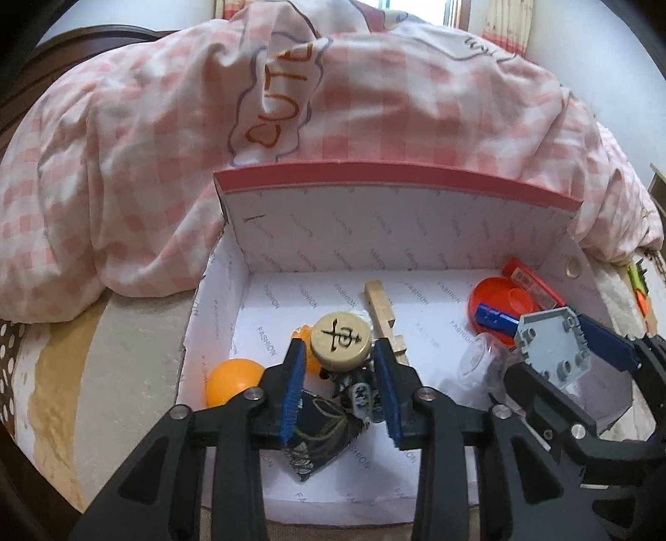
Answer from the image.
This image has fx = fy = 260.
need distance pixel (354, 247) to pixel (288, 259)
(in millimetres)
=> Estimated: 50 mm.
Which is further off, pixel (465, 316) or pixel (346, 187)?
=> That's pixel (465, 316).
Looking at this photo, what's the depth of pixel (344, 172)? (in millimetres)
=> Estimated at 137 mm.
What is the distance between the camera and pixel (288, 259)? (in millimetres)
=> I'd estimate 186 mm.
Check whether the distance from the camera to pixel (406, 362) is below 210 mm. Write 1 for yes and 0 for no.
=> 1
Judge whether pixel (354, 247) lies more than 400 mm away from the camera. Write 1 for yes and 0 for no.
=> 0
